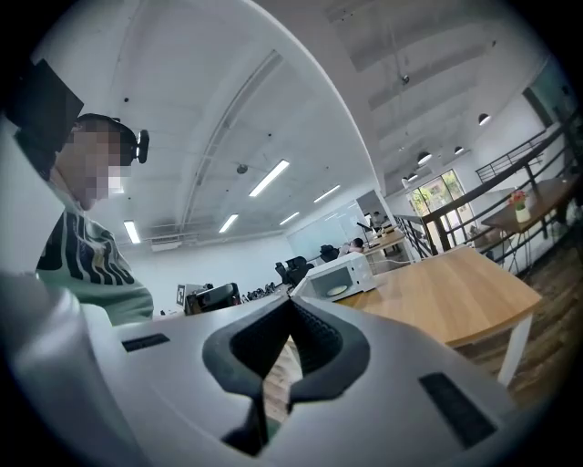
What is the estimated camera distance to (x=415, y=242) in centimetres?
194.9

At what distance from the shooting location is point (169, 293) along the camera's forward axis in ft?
10.775

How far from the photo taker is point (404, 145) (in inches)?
161.73

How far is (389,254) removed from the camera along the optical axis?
3.643 metres

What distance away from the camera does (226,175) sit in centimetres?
313.6

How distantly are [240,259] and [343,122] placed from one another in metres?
5.801

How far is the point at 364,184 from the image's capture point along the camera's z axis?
5177 mm

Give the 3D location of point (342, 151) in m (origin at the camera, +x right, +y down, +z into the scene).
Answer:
(1.666, -2.677, 4.093)

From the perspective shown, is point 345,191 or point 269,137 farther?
point 345,191

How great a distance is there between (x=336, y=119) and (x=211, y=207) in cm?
438.1

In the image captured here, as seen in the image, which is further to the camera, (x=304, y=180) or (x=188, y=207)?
(x=304, y=180)

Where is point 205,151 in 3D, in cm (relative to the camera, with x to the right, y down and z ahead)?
(-155.7, -142.8, 201.9)

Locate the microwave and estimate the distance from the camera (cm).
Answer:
(342, 276), 92.6 cm

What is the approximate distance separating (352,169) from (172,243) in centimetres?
721.4

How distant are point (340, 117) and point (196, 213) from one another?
498.6 cm

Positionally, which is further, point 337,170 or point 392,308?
point 337,170

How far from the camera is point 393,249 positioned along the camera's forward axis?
375.1cm

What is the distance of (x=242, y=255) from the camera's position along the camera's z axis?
18.312 feet
